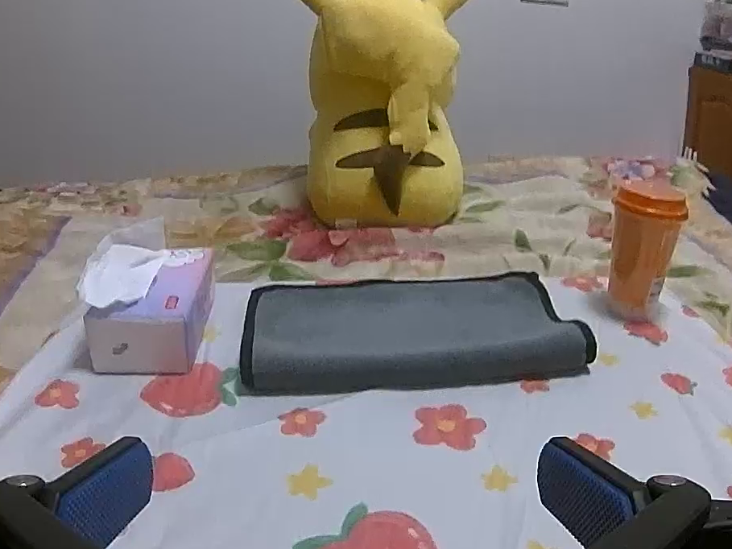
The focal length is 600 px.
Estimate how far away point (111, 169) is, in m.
1.781
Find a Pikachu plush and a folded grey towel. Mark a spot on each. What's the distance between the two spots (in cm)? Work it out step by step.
Pikachu plush: pixel (385, 102), depth ≈ 80.2 cm
Folded grey towel: pixel (409, 332), depth ≈ 53.2 cm
Offset in the image plane ≈ 30.5 cm
Depth offset = 80.2 - 53.2 = 27.0 cm
Straight-line distance = sqrt(offset in the image plane^2 + depth offset^2) = sqrt(30.5^2 + 27.0^2) = 40.7 cm
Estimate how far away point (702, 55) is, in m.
1.691
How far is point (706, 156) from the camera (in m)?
1.759
